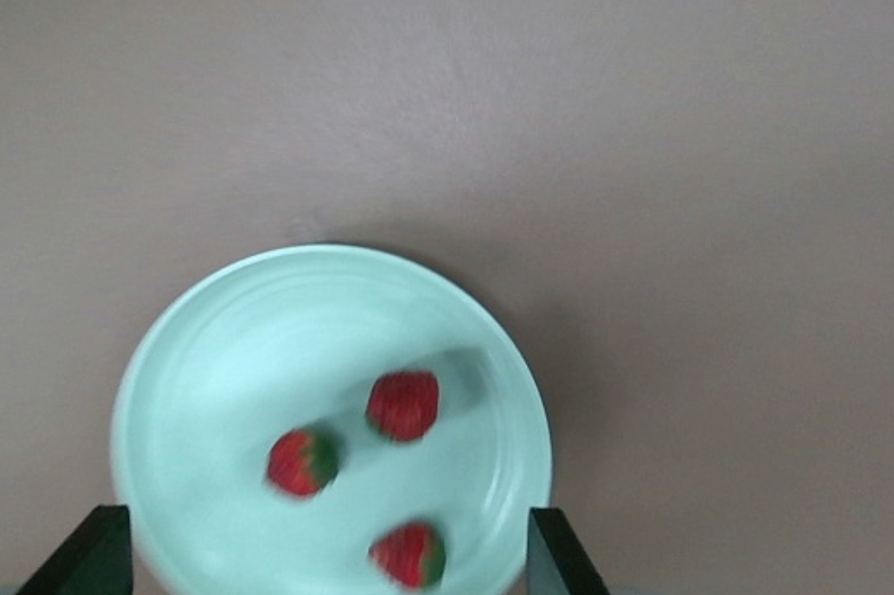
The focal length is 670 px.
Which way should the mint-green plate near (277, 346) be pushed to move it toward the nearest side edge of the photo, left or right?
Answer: Left.
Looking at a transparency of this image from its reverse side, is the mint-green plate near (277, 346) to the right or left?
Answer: Right.
